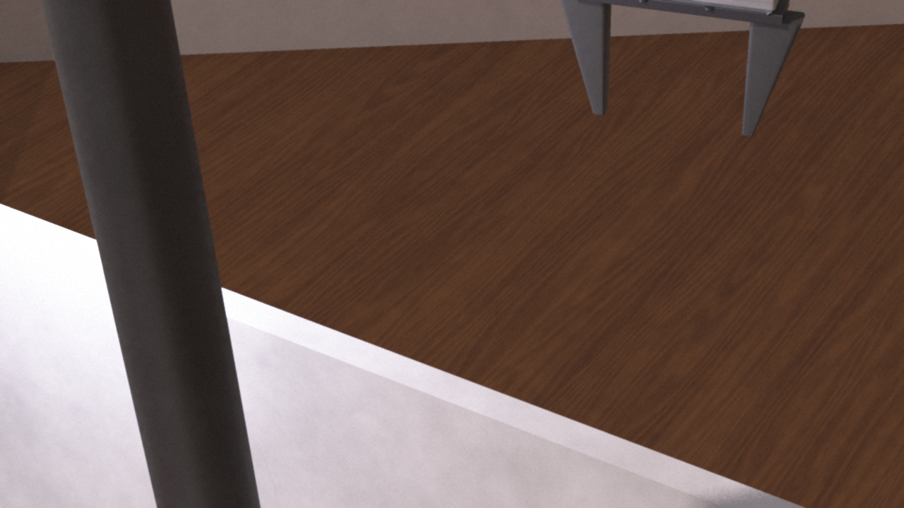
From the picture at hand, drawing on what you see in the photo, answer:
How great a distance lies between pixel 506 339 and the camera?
10.024 feet

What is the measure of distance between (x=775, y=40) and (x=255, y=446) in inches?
13.52

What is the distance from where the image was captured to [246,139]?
11.626 ft

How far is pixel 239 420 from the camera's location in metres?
0.756

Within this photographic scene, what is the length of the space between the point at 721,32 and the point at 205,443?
332.4 centimetres

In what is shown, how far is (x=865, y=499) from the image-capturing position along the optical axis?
2.764 m

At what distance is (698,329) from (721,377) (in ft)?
0.414

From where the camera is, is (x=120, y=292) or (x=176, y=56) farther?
(x=120, y=292)

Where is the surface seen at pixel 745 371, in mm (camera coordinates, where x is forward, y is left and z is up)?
(3008, -442, -177)

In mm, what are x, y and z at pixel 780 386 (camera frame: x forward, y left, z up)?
(2978, -491, -199)

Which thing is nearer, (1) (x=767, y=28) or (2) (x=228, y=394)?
(2) (x=228, y=394)

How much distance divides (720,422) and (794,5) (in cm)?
133.0

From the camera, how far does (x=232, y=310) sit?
102.6 centimetres

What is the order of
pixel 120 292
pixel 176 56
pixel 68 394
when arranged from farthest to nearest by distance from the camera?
pixel 68 394
pixel 120 292
pixel 176 56

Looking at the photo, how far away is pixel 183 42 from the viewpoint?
3.793 metres

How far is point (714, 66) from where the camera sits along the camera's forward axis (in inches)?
151.31

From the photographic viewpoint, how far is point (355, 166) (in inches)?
136.86

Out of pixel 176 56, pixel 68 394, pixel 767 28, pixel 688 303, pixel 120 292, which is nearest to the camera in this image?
pixel 176 56

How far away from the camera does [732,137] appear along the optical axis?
3.610 meters

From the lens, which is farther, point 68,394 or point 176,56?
point 68,394

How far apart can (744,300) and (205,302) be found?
2521 mm

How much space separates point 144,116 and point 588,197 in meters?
2.791

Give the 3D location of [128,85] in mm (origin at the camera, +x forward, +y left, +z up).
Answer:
(638, 103, 54)
